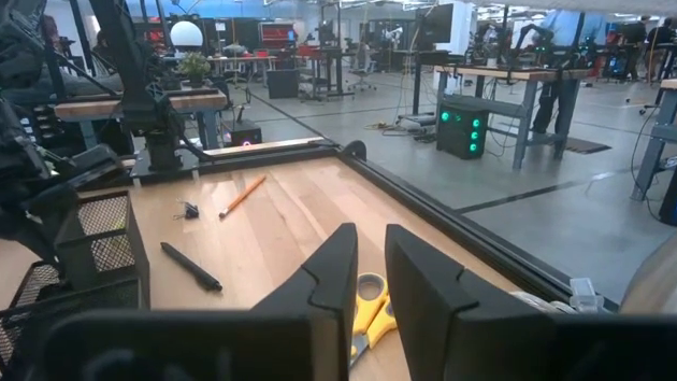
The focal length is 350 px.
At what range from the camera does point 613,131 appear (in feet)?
13.402

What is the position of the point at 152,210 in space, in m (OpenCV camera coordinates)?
(-0.309, 0.033, 0.580)

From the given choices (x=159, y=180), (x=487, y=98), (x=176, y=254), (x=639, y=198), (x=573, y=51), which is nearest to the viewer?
(x=176, y=254)

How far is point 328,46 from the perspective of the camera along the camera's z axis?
4671 mm

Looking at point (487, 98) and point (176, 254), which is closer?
point (176, 254)

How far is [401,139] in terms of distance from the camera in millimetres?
4086

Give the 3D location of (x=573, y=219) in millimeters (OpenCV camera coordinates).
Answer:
(1564, 190, 2322)

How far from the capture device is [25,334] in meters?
0.292

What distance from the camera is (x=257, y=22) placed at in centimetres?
436.6

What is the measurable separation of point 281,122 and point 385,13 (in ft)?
6.700

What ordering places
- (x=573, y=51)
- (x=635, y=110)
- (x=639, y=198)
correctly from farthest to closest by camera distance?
1. (x=635, y=110)
2. (x=573, y=51)
3. (x=639, y=198)

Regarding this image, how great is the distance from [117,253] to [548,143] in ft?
13.059

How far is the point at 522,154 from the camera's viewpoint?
317.1 centimetres

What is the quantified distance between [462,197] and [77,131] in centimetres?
243.3

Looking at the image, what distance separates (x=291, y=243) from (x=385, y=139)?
372.1cm

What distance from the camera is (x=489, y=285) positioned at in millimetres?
68

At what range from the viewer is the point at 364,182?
68.5 centimetres

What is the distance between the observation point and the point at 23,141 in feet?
1.101

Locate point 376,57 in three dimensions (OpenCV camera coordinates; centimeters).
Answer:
(51.8, -180.4, 475.9)

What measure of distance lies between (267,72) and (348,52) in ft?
3.685

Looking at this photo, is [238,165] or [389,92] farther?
[389,92]

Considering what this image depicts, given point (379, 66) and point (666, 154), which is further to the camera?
point (379, 66)

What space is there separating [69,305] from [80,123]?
172.6 cm
